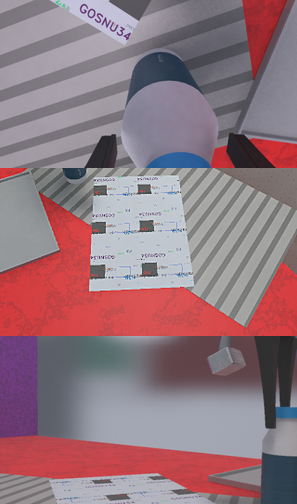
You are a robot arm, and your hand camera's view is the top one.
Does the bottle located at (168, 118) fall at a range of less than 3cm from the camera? No.
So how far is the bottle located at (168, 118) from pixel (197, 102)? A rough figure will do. 2cm.
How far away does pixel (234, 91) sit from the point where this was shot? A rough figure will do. 20cm.
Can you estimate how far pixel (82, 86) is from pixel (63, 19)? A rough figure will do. 7cm.
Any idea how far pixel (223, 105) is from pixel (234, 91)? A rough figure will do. 2cm.
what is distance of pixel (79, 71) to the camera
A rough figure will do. 19cm.
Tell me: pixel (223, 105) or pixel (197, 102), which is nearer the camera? Pixel (197, 102).
